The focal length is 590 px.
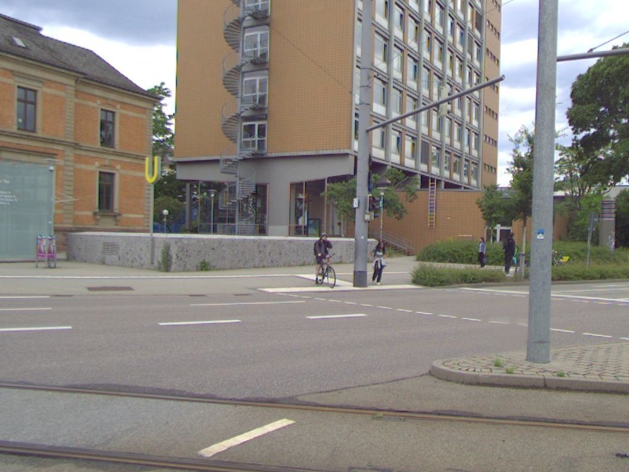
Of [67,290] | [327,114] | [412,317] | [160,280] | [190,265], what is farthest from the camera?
[327,114]

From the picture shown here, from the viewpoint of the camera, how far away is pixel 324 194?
42.8 m

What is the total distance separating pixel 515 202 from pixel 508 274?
2.97m

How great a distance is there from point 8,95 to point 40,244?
15.0 metres

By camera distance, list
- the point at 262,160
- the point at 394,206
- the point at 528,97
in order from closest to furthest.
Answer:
the point at 528,97 < the point at 394,206 < the point at 262,160

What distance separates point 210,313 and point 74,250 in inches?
749

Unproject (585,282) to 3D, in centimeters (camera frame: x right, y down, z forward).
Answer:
(1061, 177, 2247)

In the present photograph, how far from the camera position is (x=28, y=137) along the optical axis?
119ft

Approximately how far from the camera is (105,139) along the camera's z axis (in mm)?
41871

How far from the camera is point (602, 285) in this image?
68.8ft

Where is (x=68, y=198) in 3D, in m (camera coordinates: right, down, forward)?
(-15.24, -2.22, 38.41)

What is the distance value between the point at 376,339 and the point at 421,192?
38.8m

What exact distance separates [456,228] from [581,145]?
23.6 meters

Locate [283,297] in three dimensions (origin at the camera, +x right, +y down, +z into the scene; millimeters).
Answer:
(-753, 1508, 15135)

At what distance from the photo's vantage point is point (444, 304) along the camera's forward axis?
14.1 m

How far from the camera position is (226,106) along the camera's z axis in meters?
51.2

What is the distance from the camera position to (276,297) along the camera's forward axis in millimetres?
15262

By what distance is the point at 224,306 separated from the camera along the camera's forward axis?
12764 mm

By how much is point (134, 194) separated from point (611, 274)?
3201 centimetres

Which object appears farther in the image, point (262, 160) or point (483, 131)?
point (483, 131)

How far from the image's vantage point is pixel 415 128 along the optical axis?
188ft

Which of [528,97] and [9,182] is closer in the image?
[528,97]

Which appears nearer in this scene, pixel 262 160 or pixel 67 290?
pixel 67 290
